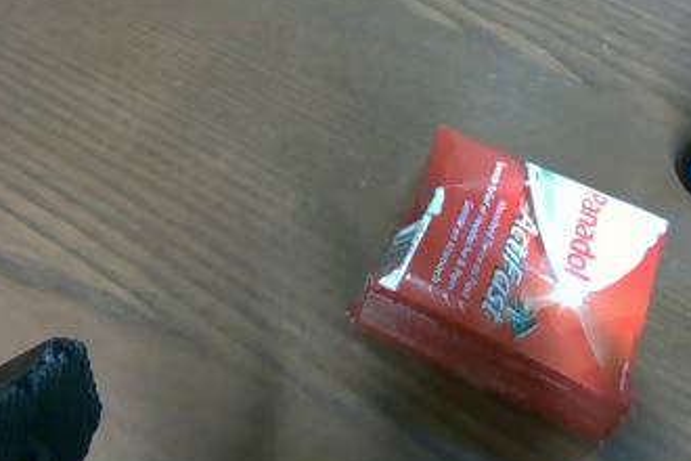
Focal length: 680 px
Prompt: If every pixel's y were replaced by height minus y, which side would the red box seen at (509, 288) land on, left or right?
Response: right

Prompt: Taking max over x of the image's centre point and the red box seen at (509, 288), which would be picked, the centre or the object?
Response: the object

